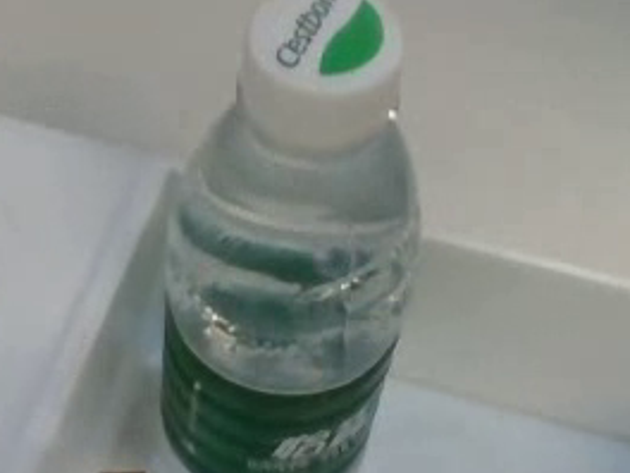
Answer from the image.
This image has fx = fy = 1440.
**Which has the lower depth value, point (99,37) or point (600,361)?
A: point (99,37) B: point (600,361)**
B

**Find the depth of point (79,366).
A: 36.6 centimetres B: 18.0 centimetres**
A

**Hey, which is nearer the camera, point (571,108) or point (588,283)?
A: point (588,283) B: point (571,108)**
A

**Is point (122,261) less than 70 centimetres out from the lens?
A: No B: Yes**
B

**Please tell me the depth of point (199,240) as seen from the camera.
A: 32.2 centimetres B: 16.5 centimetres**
A

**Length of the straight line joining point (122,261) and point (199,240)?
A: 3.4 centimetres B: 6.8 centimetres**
B

